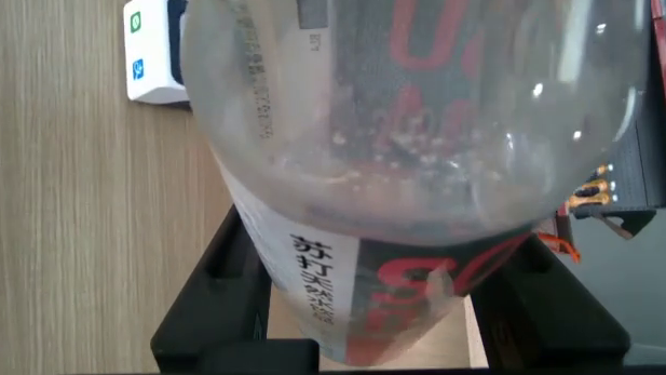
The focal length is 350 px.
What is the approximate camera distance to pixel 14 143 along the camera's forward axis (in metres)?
0.256

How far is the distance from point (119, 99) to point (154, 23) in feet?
0.252

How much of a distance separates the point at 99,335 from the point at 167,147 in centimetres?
17.7

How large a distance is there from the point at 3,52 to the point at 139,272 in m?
0.199

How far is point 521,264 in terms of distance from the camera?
8.4 cm

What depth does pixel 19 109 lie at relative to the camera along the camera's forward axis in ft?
0.852

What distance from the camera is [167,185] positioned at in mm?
348

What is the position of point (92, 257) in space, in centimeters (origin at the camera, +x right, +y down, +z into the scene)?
(-20.0, 5.9, 28.9)

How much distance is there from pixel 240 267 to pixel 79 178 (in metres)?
0.277

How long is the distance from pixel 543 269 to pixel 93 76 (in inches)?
14.07

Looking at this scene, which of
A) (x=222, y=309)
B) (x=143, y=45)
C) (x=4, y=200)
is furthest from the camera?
(x=143, y=45)

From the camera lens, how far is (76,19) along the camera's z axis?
0.295m

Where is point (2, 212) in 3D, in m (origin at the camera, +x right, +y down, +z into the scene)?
(-0.236, 0.018, 0.247)

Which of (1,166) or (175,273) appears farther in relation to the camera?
(175,273)

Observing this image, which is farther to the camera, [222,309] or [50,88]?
[50,88]

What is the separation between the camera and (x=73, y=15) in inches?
11.57

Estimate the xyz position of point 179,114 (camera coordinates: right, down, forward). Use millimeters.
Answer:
(-160, -77, 366)

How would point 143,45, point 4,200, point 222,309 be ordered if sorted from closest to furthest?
1. point 222,309
2. point 4,200
3. point 143,45

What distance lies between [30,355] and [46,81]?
0.207 m

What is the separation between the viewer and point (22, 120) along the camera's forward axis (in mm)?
260

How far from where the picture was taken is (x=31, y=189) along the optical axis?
0.858ft

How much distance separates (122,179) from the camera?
31.4 centimetres
